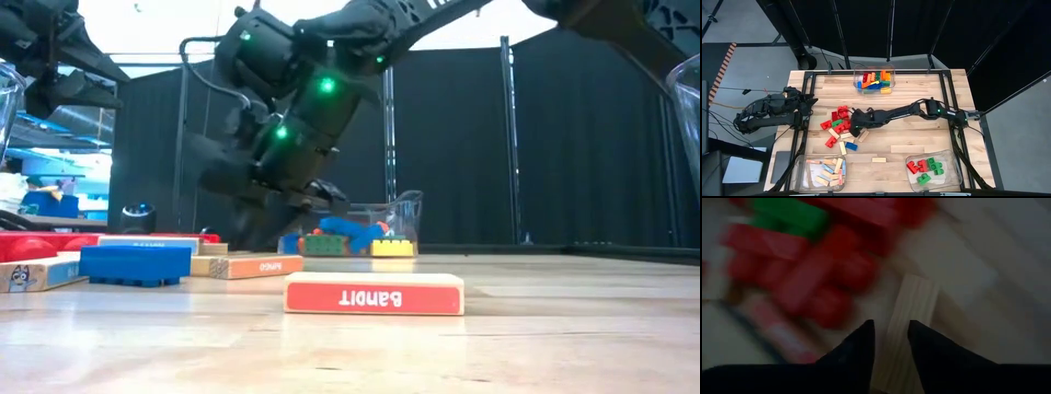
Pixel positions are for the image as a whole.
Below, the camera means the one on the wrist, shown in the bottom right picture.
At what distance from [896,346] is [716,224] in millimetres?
158

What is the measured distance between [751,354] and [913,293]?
105 mm

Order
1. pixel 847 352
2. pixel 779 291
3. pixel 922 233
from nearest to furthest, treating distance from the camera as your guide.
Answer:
pixel 847 352 < pixel 779 291 < pixel 922 233

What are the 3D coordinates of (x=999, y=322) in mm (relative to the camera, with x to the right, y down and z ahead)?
(70, 15, 100)

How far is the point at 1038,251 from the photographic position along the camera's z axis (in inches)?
4.23

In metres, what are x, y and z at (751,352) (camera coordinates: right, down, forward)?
(-0.077, 0.034, 0.107)

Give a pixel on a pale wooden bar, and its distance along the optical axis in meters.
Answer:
(911, 301), 0.105 meters

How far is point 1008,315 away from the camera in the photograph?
10.1cm

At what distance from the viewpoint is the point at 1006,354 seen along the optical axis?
9.6cm

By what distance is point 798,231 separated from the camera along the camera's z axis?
0.334ft

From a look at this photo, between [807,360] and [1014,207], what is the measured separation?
0.161m

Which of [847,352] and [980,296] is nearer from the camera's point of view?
[847,352]

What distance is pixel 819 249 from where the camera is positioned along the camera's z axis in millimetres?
101

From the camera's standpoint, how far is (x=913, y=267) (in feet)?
0.372

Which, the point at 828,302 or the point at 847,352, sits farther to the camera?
the point at 828,302

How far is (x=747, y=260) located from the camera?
0.105 metres

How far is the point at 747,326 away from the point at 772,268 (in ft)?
0.142

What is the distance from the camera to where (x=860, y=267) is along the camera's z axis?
0.102 m
